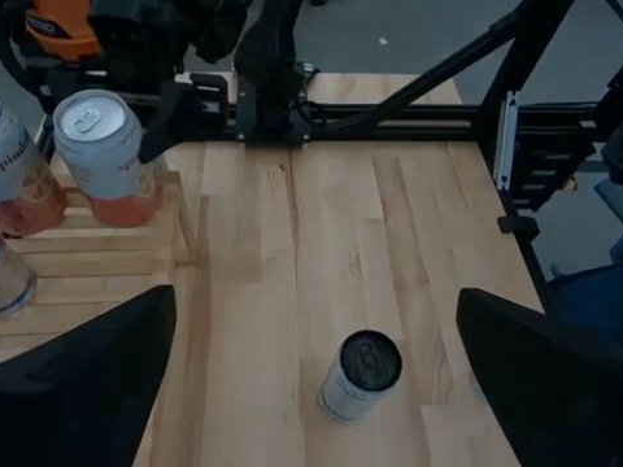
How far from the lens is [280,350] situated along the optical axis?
20.42 inches

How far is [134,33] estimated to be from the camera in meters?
0.352

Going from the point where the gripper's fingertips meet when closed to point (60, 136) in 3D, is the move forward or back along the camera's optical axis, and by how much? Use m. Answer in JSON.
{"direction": "forward", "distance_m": 0.201}

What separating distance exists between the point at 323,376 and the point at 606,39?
10.320 feet

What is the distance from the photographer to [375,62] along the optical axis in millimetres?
2321

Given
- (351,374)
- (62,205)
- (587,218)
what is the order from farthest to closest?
(587,218), (62,205), (351,374)

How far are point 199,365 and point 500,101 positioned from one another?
0.612 meters

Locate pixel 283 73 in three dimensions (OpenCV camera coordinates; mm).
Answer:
(-41, -232, 608)

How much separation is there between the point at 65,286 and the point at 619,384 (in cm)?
39.7

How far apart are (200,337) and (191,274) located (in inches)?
3.63

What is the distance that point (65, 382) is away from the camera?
59 millimetres

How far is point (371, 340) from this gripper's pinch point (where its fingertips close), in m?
0.278

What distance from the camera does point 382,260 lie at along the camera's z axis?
0.608 metres

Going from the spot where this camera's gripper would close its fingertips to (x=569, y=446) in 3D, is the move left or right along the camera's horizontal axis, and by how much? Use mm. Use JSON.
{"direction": "right", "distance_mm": 41}

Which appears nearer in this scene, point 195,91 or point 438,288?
point 195,91

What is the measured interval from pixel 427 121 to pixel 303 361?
0.493 meters

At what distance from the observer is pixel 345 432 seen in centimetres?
47.4

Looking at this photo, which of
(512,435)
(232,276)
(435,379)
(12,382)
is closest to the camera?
(12,382)

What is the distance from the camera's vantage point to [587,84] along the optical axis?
94.38 inches

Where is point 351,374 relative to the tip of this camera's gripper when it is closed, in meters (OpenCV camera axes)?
(0.029, 0.099, 0.247)

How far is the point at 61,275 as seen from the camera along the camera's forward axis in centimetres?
36.3

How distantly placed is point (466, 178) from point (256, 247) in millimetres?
373

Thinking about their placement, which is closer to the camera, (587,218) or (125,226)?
(125,226)

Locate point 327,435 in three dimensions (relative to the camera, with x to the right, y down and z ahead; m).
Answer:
(0.018, 0.227, 0.471)

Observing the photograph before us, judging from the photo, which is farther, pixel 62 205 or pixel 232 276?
pixel 232 276

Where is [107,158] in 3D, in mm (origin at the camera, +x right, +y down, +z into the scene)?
(-164, -60, 328)

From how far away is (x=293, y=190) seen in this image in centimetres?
66.5
